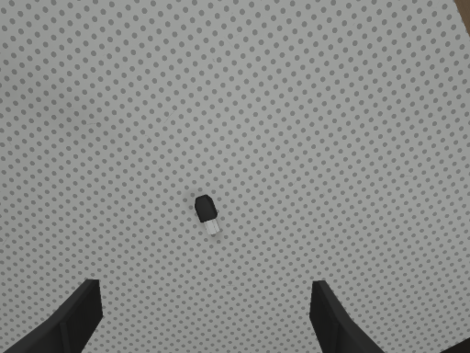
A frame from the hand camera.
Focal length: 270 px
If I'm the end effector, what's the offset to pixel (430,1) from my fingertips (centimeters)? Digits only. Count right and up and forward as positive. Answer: [+17.5, +17.4, +13.2]
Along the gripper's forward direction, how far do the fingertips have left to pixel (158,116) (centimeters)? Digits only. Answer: 13.5
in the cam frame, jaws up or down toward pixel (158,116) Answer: up
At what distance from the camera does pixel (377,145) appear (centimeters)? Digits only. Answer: 25.4
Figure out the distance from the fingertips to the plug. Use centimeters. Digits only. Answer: 12.5
